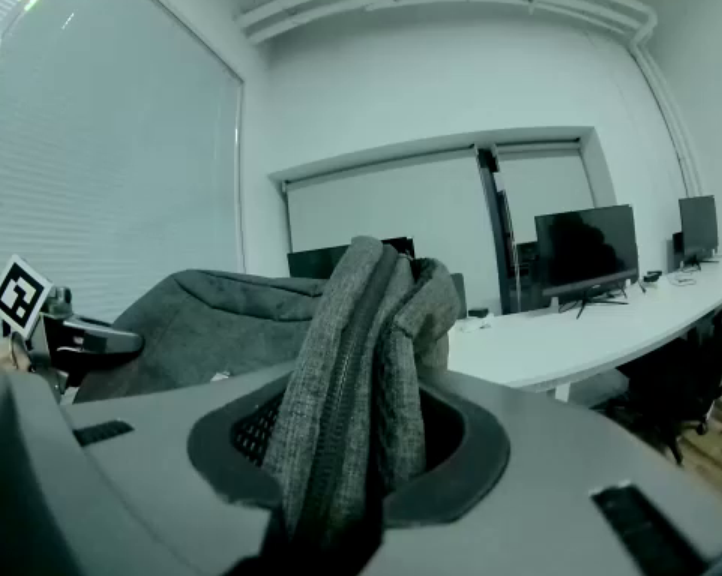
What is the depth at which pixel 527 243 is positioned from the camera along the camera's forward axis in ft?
3.936

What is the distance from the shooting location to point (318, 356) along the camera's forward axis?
7.9cm

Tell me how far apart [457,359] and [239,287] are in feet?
2.331

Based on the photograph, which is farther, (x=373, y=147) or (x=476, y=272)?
(x=476, y=272)

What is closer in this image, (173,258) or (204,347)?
(204,347)

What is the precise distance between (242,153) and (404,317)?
1382 millimetres

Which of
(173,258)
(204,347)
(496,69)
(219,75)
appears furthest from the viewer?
(496,69)

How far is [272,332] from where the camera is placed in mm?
236

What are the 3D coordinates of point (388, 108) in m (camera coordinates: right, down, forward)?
(0.167, -1.038, 1.070)

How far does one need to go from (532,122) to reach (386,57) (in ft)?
3.311

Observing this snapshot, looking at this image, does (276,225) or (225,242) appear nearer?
(225,242)

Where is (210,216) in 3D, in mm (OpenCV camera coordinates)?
(-691, -309, 886)

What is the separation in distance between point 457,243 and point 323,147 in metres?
0.976

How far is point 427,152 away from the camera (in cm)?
119.8

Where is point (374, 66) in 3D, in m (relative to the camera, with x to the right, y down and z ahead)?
(0.099, -1.407, 1.044)

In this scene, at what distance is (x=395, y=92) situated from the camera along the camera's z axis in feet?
3.436

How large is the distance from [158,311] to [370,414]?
1.016ft

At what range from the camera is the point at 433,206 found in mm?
1242

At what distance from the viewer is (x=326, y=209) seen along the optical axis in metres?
1.368

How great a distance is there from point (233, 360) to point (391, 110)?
4.688 feet

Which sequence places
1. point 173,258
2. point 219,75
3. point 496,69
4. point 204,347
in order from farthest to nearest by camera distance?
1. point 496,69
2. point 219,75
3. point 173,258
4. point 204,347

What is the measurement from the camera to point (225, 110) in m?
0.892

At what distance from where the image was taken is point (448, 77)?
3.184 ft
